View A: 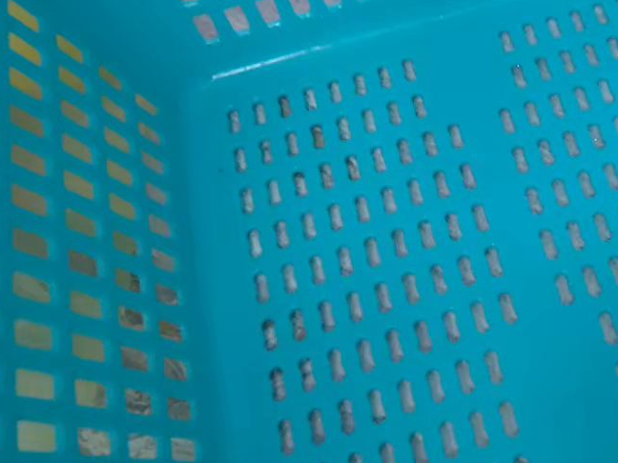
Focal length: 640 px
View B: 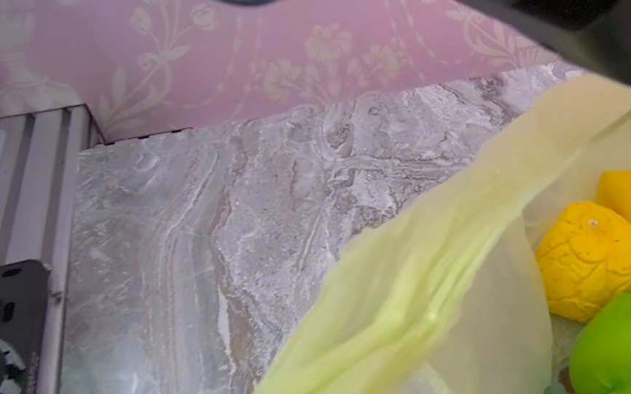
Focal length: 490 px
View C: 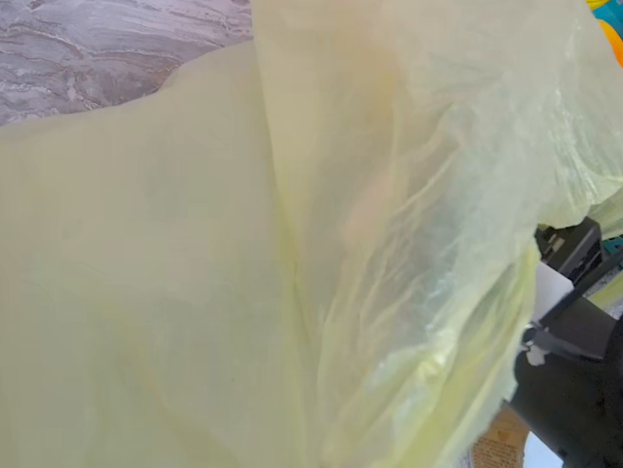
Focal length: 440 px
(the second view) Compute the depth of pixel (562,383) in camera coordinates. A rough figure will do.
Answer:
Pixel (562,383) sits about 25 cm away.
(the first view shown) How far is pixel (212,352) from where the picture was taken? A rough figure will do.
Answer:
It's 21 cm away.
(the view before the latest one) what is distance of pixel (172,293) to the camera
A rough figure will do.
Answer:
Approximately 37 cm.
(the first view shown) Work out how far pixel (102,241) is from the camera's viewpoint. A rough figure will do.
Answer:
Close to 20 cm.
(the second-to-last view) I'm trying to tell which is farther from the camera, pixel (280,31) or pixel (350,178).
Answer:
The farther one is pixel (280,31).
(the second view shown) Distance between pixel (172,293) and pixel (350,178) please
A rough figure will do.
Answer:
roughly 17 cm
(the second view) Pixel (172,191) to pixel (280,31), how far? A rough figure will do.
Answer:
21 cm or so.
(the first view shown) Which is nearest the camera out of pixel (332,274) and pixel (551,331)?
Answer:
Pixel (551,331) is nearer the lens.
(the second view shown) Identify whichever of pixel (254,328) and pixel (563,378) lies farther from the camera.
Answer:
Pixel (254,328), it's more distant.
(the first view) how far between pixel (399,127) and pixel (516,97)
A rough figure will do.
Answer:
About 4 cm, straight-line.
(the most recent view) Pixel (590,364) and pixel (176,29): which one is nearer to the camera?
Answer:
I'd say pixel (590,364).
